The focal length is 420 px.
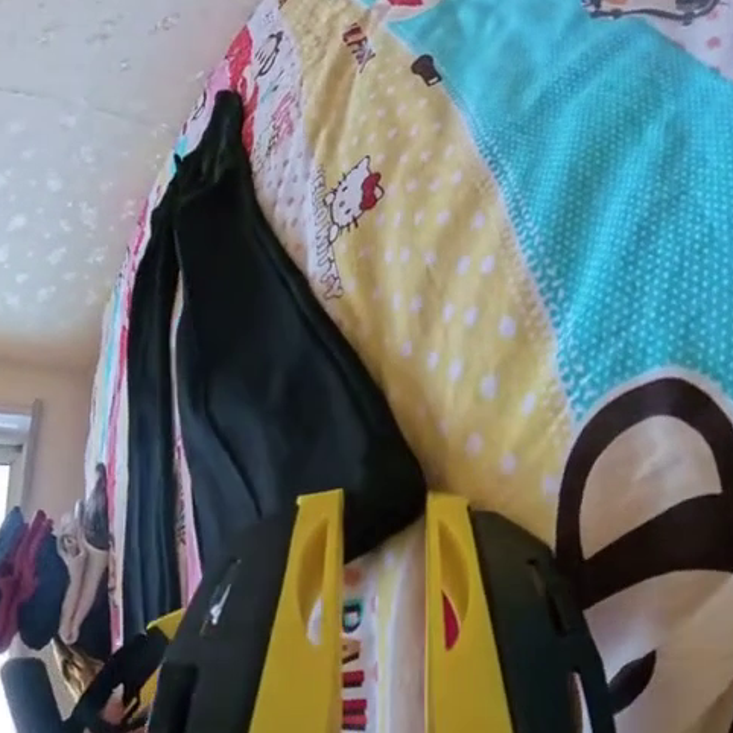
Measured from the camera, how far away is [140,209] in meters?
1.306

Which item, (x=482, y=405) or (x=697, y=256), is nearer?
(x=697, y=256)

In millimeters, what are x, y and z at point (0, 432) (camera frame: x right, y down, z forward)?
(-1628, 150, 1497)

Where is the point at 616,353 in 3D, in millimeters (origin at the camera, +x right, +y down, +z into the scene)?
(66, -7, 105)

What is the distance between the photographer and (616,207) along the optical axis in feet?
0.384

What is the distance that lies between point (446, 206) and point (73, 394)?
2.017 m

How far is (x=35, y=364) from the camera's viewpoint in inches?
64.90

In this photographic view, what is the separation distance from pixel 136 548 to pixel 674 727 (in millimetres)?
554

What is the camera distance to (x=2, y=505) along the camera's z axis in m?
1.392

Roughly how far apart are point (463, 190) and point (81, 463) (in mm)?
1897

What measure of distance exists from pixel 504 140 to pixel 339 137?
155 millimetres

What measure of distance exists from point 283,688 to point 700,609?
9.1 centimetres

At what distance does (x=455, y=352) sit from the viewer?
15.5cm

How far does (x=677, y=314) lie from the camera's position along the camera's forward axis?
3.69 inches

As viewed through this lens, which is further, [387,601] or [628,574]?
[387,601]

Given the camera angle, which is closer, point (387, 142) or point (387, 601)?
point (387, 601)

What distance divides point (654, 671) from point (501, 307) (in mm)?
118

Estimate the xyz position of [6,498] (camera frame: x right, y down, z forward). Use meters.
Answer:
(-1.582, 0.429, 1.417)

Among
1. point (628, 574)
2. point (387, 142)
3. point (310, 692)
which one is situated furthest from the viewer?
point (387, 142)

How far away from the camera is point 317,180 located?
0.950 ft

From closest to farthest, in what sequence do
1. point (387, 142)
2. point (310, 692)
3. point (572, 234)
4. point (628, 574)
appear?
point (310, 692) < point (628, 574) < point (572, 234) < point (387, 142)

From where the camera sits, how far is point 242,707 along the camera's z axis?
5.2 centimetres

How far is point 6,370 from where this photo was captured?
154.7 cm
